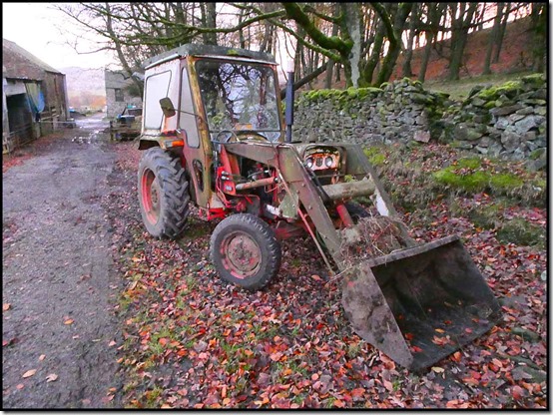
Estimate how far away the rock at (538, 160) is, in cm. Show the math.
Opposite edges: (545, 148), (545, 169)
Physical size: about 30.4 cm
Size in pixels = 169 - 148 = 21 px
Focal length: about 370 px
Distance = focal length * physical size / size in pixels = 370 * 30.4 / 21 = 535.6 cm
